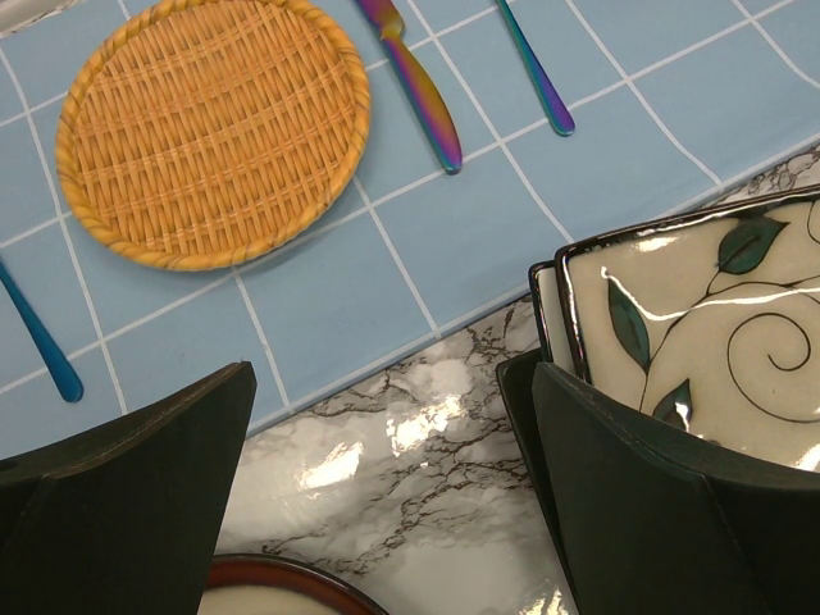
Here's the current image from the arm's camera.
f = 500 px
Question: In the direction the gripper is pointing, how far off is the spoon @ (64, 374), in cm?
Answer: 6.5cm along the approach axis.

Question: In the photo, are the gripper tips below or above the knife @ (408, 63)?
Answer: In the photo, the gripper tips are below the knife @ (408, 63).

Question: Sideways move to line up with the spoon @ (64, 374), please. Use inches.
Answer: 7.2in to the left, approximately.

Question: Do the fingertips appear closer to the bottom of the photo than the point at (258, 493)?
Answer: No.

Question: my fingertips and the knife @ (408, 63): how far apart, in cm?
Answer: It measures 22.0cm.

